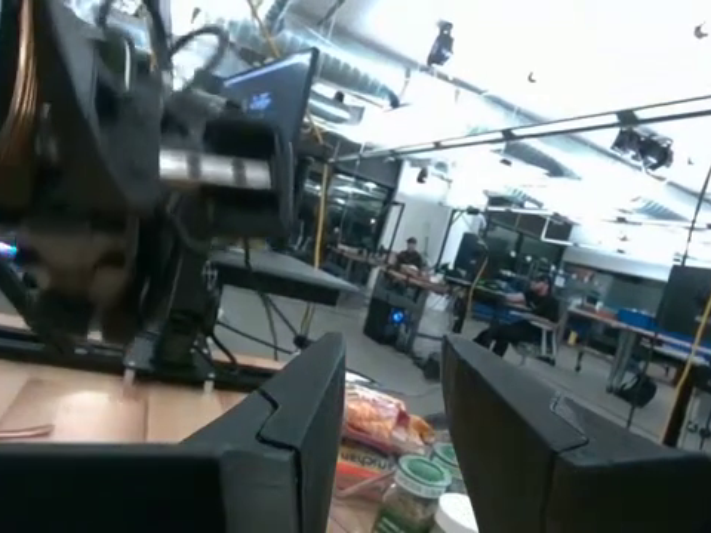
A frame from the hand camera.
For the next grasp on the jar at pixel (421, 480), shift left or shift right?
[A] left
[B] right
B
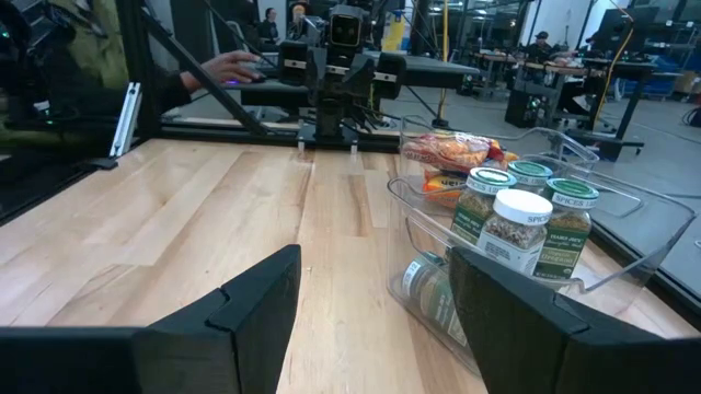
For the next grasp on the jar at pixel (512, 236), shift left or shift right?
[A] left
[B] right
B
